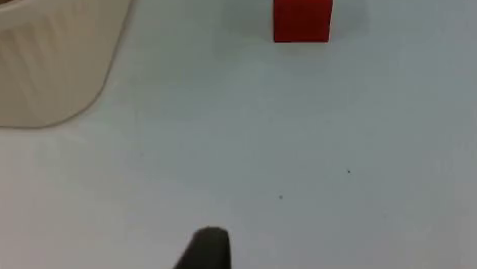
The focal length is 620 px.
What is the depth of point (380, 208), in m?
0.453
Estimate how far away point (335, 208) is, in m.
0.454
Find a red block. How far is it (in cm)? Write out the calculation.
Position in the image: (301, 2)
Opposite edges: (273, 2), (332, 2)
Apparent size = 332 - 273 = 59 px
Actual size: about 5.0 cm
Distance = focal length * actual size / apparent size = 620 * 5.0 / 59 = 52.5 cm
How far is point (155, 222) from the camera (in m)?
0.450
